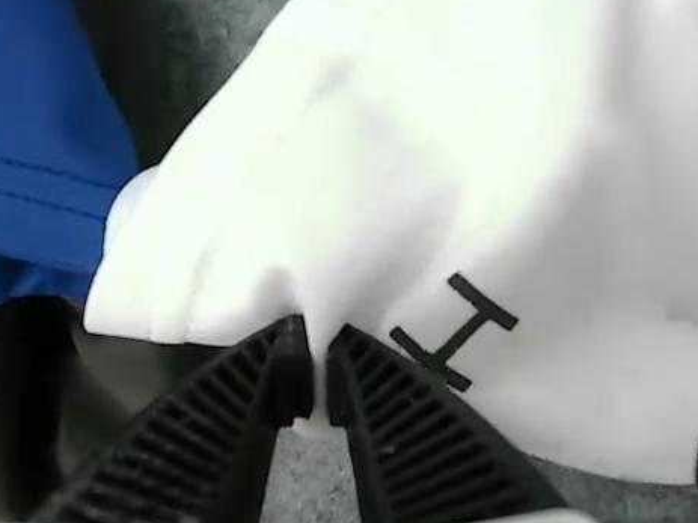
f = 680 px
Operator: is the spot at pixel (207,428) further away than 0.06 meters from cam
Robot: Yes.
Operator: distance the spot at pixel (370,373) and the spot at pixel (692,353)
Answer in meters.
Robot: 0.061 meters.
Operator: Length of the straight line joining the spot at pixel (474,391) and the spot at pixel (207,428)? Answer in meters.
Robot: 0.054 meters.
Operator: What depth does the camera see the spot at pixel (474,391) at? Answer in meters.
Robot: 0.130 meters.
